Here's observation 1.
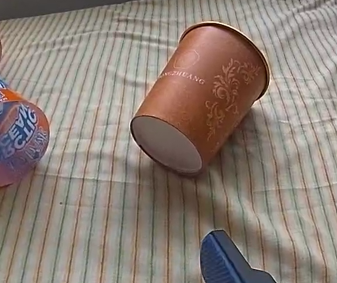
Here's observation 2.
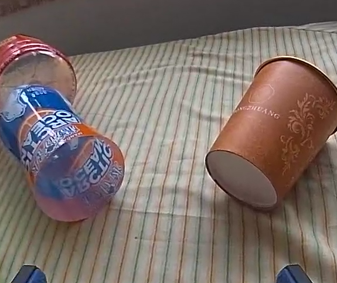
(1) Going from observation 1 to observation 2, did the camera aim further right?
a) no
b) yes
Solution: a
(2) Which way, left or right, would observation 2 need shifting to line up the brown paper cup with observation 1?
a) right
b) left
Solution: b
